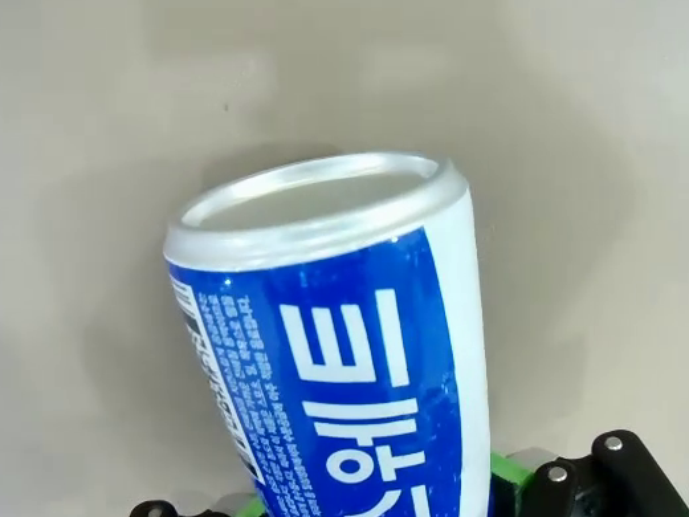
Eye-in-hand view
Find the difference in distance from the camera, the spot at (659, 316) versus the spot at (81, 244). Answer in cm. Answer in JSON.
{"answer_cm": 4.3}

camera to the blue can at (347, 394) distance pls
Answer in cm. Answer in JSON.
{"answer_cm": 7.0}

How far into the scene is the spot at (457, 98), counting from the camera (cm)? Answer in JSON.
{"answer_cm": 9.7}

